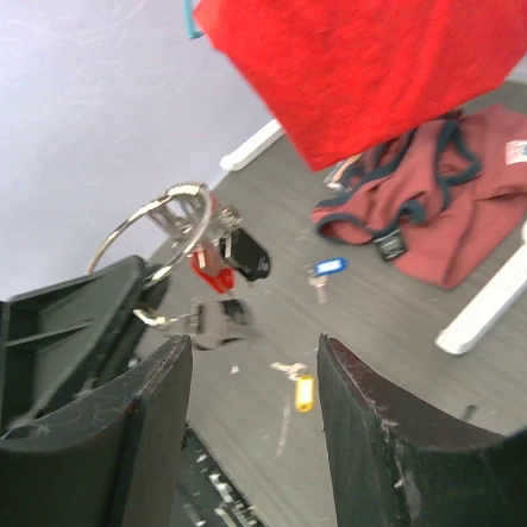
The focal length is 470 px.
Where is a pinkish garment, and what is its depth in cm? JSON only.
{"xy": [445, 220], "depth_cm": 60.1}
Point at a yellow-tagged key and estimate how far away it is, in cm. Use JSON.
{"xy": [301, 393], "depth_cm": 60.6}
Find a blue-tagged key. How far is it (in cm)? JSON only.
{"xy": [327, 268], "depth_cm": 68.3}
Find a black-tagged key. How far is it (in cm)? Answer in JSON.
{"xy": [248, 253], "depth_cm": 24.2}
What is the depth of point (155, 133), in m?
0.837
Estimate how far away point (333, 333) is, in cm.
63.3
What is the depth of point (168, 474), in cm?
11.5
